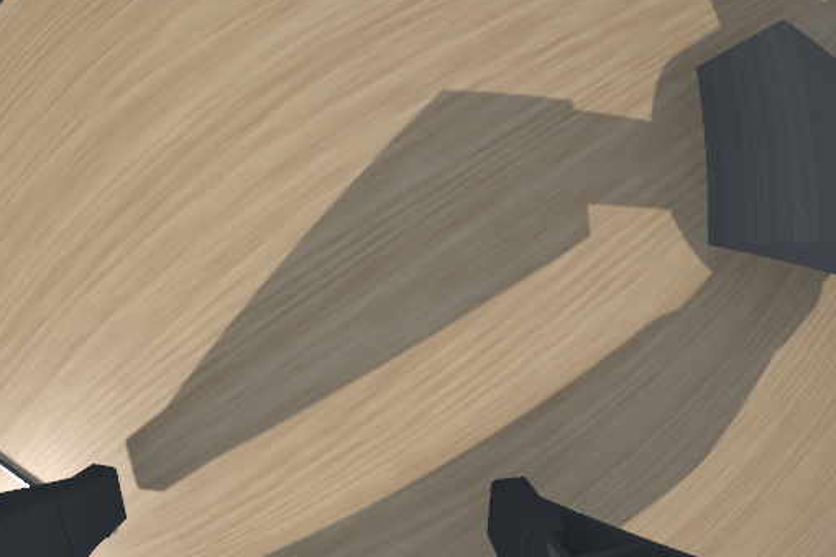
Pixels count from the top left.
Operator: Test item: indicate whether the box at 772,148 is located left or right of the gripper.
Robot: The box at 772,148? right.
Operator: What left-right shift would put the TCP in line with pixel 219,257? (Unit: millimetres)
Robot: About 18 millimetres left, I think.
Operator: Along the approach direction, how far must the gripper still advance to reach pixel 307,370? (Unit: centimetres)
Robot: Looks like 0.7 centimetres.
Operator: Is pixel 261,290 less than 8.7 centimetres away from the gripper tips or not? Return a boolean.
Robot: True
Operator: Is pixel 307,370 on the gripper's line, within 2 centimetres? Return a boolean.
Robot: False
